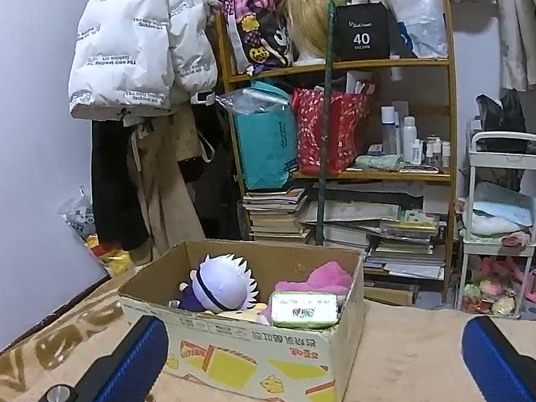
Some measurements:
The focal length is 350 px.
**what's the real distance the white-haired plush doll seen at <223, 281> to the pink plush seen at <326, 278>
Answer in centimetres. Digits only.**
12.9

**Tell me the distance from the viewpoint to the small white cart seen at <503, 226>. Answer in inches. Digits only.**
31.5

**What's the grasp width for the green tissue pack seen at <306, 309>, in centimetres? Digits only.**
3.0

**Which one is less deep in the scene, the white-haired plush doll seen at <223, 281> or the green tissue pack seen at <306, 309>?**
green tissue pack

